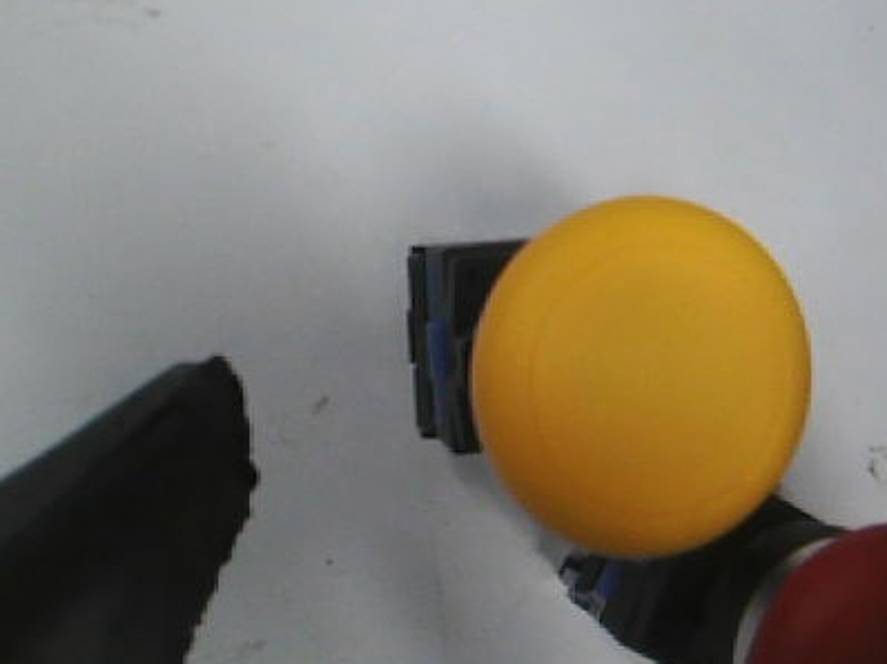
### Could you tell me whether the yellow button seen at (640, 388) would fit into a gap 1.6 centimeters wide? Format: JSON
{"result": false}

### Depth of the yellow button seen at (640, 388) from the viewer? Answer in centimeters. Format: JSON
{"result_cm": 12}

